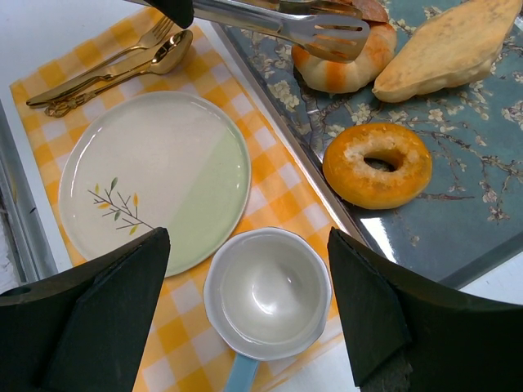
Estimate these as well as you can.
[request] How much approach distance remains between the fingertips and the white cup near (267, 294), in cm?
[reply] 1.5 centimeters
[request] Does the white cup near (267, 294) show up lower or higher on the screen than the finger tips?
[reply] lower
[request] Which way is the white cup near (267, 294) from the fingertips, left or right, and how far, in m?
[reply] right: 0.011 meters
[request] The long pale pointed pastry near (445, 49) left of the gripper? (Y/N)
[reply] N
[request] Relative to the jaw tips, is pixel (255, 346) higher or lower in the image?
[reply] lower
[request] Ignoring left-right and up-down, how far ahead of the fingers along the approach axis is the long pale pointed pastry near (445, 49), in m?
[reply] 0.220 meters
